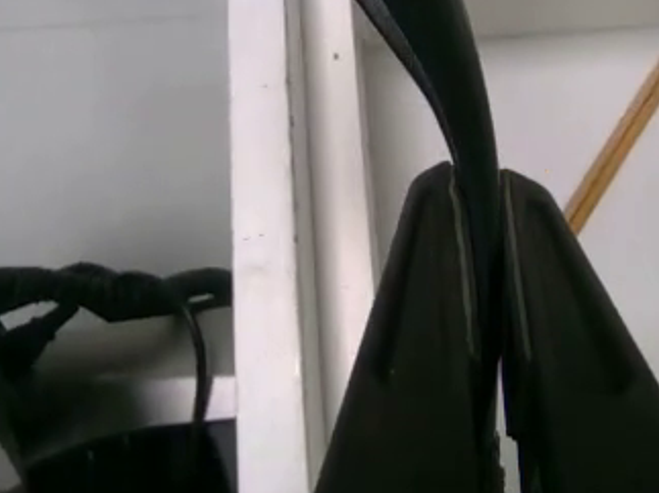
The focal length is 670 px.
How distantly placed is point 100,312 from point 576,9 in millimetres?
357

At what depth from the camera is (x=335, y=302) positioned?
8.42 inches

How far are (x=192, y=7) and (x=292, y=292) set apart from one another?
722mm

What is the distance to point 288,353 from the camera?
0.19m

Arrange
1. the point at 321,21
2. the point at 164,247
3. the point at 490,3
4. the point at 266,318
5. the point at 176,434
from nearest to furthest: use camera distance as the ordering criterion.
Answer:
the point at 266,318 < the point at 321,21 < the point at 490,3 < the point at 176,434 < the point at 164,247

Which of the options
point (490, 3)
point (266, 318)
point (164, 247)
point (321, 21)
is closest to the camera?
point (266, 318)

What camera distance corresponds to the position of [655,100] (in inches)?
14.19

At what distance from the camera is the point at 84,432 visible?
0.47 metres

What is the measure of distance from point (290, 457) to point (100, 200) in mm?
646

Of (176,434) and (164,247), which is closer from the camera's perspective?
(176,434)

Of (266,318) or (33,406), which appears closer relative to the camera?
(266,318)

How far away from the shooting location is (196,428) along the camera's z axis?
0.46m

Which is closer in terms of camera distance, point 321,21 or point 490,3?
point 321,21

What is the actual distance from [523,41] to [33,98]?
626 mm

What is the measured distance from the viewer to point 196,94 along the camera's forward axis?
0.82m

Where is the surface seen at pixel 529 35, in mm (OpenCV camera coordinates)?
(117, -123, 373)

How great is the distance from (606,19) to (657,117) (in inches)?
2.52

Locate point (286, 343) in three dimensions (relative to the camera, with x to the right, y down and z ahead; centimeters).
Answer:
(-1.1, 2.7, 19.1)

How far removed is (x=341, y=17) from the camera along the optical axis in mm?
239

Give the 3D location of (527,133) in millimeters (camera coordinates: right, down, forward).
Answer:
(112, -64, 365)

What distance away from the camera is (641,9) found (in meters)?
0.35

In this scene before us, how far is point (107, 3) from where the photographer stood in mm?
835

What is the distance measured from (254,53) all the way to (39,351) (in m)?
0.33
